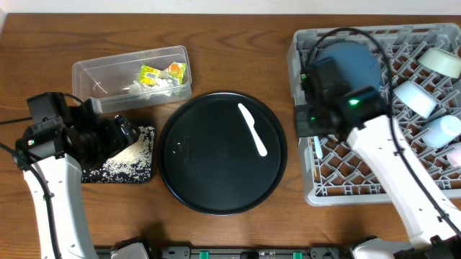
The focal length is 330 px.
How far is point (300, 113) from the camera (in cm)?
67.0
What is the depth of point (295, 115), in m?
0.669
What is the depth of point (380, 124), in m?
0.474
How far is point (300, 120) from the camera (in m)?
0.669
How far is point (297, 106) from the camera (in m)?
0.671
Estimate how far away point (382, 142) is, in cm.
46.1
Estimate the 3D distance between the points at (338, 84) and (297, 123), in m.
0.140
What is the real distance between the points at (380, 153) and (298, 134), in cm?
22.3
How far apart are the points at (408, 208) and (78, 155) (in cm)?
48.7
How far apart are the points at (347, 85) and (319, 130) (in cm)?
11.5
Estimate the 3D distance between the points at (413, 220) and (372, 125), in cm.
13.7
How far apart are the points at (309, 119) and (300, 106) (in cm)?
3.7
